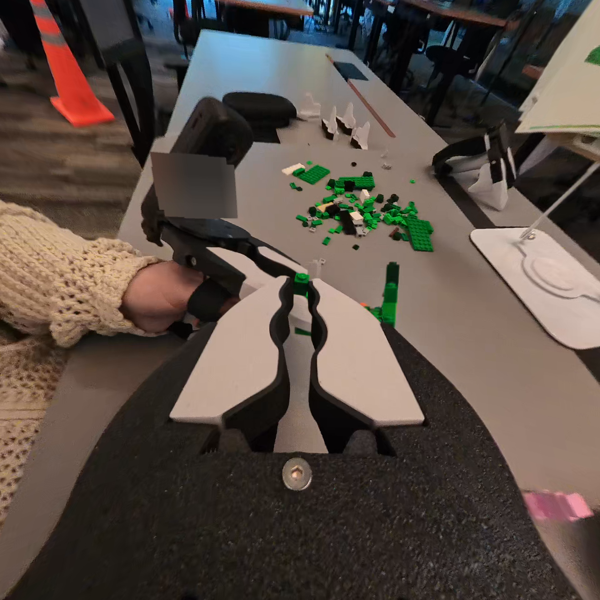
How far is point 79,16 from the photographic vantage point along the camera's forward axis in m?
0.440

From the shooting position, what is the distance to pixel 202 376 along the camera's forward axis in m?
0.073

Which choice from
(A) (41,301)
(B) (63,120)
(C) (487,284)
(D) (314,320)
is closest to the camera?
(D) (314,320)

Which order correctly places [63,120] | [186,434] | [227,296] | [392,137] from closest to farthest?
1. [186,434]
2. [227,296]
3. [392,137]
4. [63,120]

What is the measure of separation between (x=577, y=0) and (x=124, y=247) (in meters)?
5.655

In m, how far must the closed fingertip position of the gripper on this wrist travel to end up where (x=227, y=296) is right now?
0.065

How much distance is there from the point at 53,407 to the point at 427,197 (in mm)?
606

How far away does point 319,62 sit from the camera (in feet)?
3.671

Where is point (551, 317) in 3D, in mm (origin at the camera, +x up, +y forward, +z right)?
(-23, 339, 339)

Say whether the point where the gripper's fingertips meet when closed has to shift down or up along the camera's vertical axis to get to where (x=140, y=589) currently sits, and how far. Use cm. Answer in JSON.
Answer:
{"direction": "down", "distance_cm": 5.2}

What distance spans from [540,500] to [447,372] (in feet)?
0.377

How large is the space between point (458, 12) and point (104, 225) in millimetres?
3255

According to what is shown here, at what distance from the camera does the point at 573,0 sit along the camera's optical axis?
301.4 centimetres

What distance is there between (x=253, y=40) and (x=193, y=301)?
5.249 feet

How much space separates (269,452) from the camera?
0.697 ft

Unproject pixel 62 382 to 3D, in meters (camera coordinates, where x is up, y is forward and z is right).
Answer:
(-0.073, 0.222, -0.209)

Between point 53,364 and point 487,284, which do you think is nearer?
point 53,364

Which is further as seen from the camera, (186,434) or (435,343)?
(435,343)

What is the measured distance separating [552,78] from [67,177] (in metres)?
2.167

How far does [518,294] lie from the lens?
1.175 feet

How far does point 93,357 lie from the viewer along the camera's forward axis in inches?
9.36

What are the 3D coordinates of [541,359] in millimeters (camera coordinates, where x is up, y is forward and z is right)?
(-72, 303, 291)

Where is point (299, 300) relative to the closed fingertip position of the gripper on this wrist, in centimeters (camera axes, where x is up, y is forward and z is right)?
(-1.0, 1.7, -0.1)

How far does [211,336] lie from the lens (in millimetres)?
88

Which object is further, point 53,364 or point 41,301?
point 53,364

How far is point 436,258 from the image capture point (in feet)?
1.268

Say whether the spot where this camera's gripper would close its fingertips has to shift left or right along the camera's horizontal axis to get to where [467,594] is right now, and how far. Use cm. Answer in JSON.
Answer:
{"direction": "right", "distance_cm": 2.4}
